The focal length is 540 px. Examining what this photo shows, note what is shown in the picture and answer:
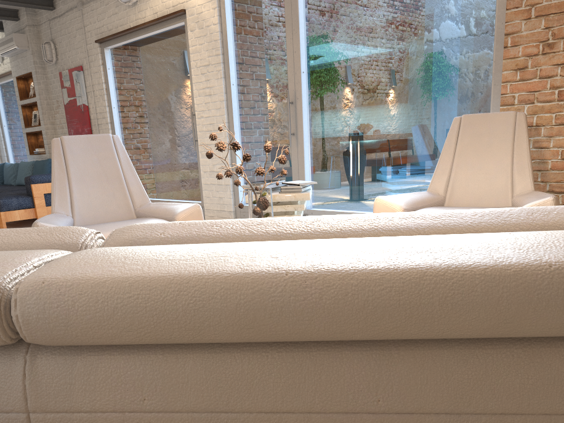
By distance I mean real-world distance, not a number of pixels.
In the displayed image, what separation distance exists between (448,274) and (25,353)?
1.77 feet

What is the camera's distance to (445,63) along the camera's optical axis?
14.1 feet

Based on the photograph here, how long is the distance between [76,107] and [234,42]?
353 centimetres

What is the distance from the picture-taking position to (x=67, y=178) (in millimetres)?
3692

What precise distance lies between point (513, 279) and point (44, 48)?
29.9 feet

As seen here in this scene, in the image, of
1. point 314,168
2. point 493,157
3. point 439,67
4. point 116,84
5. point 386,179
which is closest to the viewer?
point 493,157

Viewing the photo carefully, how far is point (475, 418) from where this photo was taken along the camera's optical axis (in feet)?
2.02

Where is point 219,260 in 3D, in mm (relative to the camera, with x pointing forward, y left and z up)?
(671, 78, -62)

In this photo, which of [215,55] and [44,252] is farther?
[215,55]

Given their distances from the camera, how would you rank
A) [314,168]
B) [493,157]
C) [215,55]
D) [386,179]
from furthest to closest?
[215,55] > [314,168] > [386,179] > [493,157]

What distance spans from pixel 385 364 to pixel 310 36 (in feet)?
16.0

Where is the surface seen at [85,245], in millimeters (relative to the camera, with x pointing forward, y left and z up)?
(902, 330, -58)

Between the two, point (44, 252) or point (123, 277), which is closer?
point (123, 277)

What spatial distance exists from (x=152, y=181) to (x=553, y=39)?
17.0 feet

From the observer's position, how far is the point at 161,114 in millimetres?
7051

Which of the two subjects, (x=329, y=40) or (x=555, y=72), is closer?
(x=555, y=72)

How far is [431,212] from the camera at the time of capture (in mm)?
887

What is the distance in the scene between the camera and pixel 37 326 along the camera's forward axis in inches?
25.2

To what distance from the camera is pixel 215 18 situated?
594cm

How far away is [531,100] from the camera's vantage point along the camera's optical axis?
378cm

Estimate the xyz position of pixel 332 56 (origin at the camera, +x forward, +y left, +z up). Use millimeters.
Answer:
(5044, -448, 1339)

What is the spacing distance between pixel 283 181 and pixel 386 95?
1.12 metres

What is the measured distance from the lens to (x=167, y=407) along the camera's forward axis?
650mm
